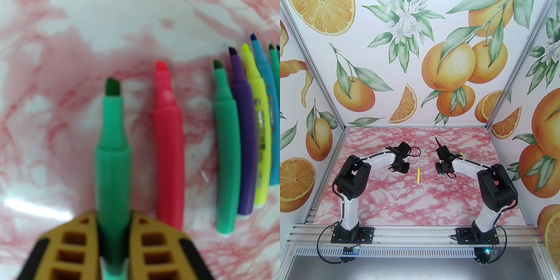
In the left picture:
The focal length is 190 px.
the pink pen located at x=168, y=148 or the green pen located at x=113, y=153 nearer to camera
Looking at the pink pen located at x=168, y=148 and the green pen located at x=113, y=153, the camera sits closer to the green pen.
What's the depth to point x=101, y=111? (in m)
Seen from the camera, point x=101, y=111 lies at a depth of 0.097 m.
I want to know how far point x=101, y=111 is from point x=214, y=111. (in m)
distance from point x=101, y=111 to point x=214, y=111 is roughly 0.069 m
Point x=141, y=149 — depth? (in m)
Seen from the camera, point x=141, y=149 lies at a depth of 0.103 m.
